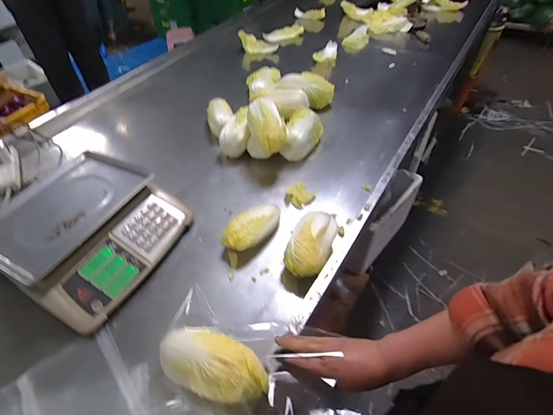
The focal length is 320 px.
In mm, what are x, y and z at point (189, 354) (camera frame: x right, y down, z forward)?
(-129, 218, 445)

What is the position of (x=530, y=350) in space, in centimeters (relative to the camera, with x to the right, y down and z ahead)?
(19.2, 10.9, 24.9)

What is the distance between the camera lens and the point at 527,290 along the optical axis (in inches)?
13.88

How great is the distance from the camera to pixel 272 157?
2.893 feet

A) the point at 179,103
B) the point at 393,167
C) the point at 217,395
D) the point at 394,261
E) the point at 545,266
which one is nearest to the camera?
the point at 545,266

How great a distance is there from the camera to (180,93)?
1.40 m

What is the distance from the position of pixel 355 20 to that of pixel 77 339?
1.85 meters

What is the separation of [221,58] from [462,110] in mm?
1918

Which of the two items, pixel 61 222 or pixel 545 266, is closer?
pixel 545 266

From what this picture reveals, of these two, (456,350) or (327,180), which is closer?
(456,350)

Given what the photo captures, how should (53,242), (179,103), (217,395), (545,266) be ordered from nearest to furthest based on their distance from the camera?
(545,266) < (217,395) < (53,242) < (179,103)

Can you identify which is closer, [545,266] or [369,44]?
[545,266]

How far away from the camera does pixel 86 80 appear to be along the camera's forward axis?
230.2 cm

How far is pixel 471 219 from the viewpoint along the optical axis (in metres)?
1.82

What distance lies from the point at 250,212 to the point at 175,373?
35.1cm

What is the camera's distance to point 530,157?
7.164ft

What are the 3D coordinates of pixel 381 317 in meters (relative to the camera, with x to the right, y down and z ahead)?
(0.443, 0.474, 1.361)

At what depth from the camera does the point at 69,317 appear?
53.1 centimetres

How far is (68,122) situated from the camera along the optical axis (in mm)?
1101

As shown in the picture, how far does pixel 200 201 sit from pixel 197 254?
0.557 ft

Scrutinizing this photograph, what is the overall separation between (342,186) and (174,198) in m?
0.42

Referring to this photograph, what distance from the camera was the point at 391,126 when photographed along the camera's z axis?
996 mm

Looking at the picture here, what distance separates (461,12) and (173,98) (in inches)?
59.13
